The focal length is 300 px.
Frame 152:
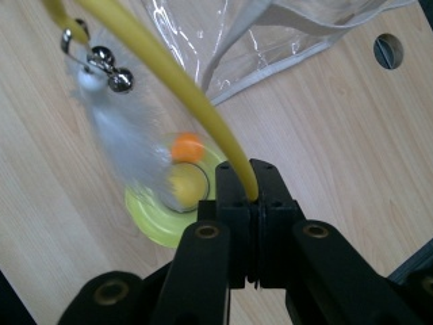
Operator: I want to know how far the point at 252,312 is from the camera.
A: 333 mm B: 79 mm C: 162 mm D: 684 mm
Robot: A
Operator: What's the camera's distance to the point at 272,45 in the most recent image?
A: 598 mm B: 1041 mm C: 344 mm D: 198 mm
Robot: C
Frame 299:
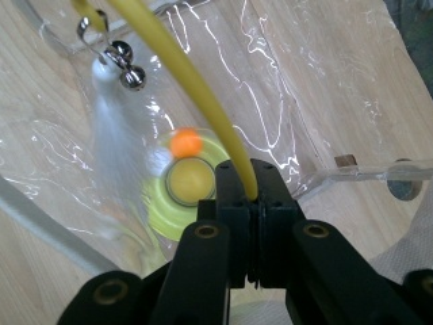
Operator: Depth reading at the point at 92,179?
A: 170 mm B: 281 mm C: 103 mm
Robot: B
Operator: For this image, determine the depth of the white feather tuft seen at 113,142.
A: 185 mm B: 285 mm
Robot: B
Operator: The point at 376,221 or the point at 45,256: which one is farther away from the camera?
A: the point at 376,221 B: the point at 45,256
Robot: A
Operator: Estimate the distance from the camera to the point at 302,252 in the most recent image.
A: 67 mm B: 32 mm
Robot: A
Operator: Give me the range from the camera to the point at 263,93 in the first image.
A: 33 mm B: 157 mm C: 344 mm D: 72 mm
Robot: C
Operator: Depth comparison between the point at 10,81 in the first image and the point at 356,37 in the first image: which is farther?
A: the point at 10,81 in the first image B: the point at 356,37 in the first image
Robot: B
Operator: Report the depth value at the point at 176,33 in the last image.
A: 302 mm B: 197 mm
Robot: A
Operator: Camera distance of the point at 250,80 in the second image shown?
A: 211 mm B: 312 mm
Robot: B
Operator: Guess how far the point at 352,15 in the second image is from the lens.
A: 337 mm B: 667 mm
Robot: A
